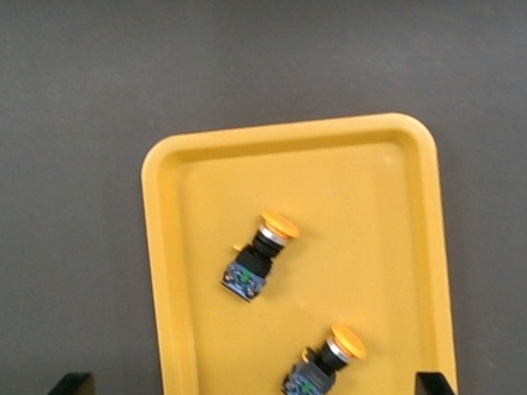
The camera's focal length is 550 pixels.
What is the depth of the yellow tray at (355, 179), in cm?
49.7
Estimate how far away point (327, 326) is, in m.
0.52
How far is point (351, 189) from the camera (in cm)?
51.1
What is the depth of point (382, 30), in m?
0.51
